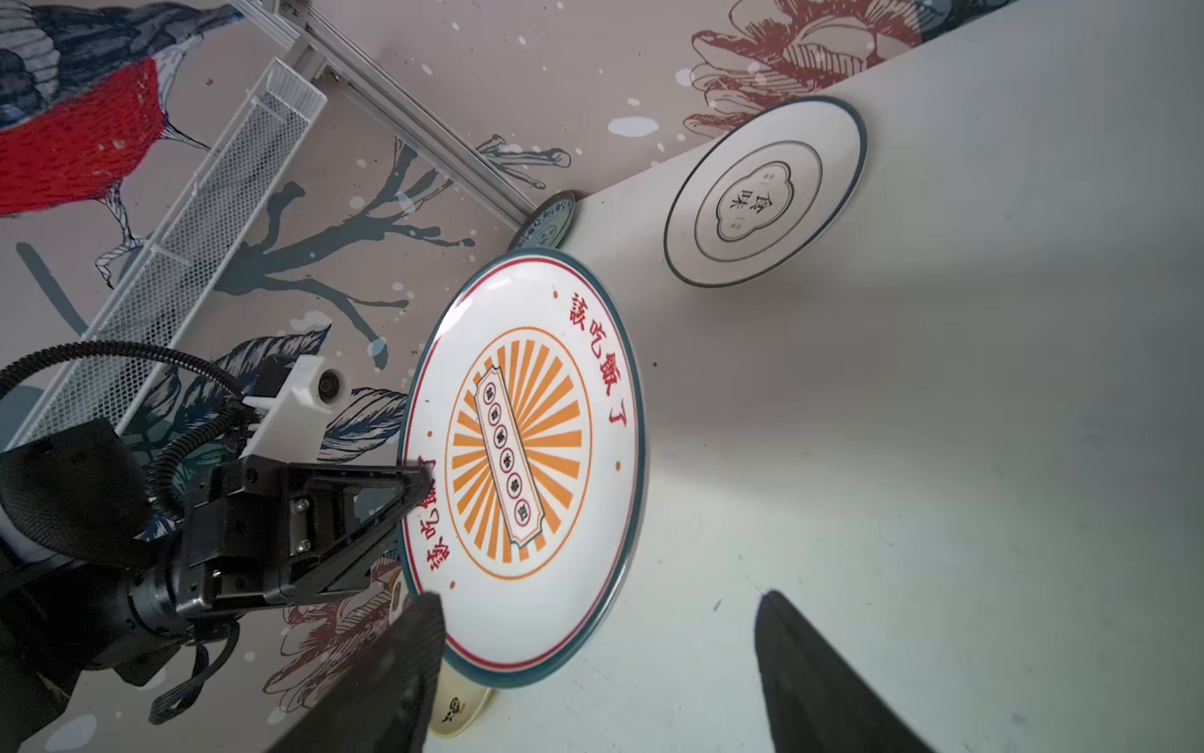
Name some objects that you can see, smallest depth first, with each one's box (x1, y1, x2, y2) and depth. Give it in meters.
1. beige bowl: [389, 572, 493, 737], 0.393 m
2. white metal rack: [9, 59, 327, 447], 0.425 m

